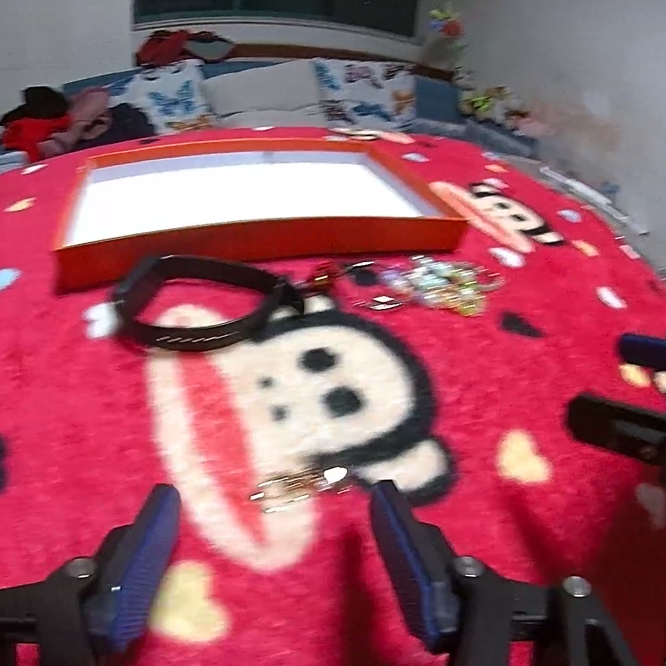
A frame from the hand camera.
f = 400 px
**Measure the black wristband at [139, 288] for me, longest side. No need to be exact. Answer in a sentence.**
I'd put the black wristband at [139, 288] at 10 cm.

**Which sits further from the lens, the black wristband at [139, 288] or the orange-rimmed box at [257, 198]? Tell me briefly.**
The orange-rimmed box, I'd say.

